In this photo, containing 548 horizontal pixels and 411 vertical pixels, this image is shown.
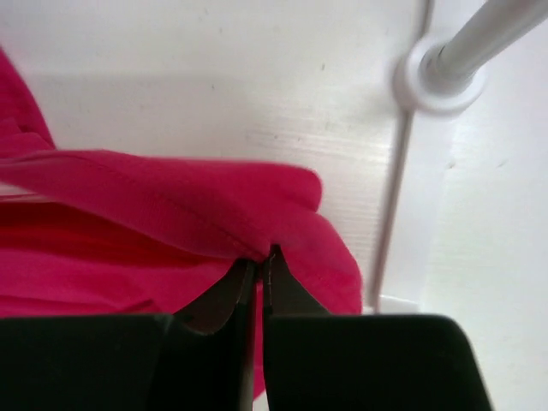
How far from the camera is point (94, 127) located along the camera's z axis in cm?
27.7

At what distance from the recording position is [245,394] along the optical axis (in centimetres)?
7.8

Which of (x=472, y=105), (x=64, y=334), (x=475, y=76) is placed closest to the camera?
(x=64, y=334)

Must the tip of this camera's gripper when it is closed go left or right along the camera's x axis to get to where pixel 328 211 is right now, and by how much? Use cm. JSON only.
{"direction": "right", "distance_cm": 4.7}

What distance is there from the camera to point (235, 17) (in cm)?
26.5

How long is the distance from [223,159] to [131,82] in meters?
0.10

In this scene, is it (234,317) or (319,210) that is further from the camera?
(319,210)

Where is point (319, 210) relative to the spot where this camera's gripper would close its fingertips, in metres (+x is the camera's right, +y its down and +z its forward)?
(0.040, -0.017, 0.119)

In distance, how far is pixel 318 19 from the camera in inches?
10.28

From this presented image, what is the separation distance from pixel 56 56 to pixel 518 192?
1.262 ft

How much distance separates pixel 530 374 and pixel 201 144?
31.8 cm

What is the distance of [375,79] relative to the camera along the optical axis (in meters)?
0.26

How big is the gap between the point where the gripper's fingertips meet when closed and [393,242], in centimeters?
13.5

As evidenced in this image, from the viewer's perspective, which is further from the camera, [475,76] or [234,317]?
[475,76]

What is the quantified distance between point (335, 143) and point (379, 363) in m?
0.25

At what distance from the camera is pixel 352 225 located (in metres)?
0.27

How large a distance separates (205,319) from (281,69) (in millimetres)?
235

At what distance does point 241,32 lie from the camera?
266 millimetres

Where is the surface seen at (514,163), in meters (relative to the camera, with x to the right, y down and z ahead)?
(0.183, -0.034, 0.256)

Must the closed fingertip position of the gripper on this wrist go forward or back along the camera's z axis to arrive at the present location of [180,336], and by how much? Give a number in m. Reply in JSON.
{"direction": "back", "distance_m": 0.109}

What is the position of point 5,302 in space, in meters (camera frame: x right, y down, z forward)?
(-0.198, 0.069, 0.245)

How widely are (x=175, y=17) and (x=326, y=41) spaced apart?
0.402ft

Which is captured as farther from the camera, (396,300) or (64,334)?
(396,300)

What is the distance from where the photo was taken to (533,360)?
26.3cm

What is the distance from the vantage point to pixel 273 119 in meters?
0.27

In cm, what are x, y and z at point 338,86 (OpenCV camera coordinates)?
(4.9, -9.4, 26.3)

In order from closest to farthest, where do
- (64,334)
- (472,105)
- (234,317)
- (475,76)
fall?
(64,334)
(234,317)
(475,76)
(472,105)
